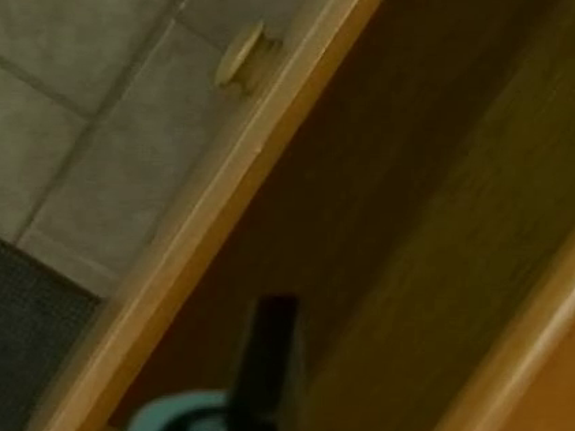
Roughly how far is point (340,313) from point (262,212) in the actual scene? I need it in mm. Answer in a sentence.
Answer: distance from point (340,313) to point (262,212) is roughly 84 millimeters
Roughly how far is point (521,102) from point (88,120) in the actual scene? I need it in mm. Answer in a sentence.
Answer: distance from point (521,102) to point (88,120) is roughly 704 millimeters
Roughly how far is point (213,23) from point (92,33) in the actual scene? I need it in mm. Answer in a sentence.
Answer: distance from point (213,23) to point (92,33) is roughly 139 millimeters
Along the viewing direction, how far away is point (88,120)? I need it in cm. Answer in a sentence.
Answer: Looking through the camera, point (88,120) is about 120.8 centimeters away.
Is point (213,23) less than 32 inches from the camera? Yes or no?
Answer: no
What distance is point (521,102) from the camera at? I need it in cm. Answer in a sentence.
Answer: Point (521,102) sits 61.6 centimeters from the camera.
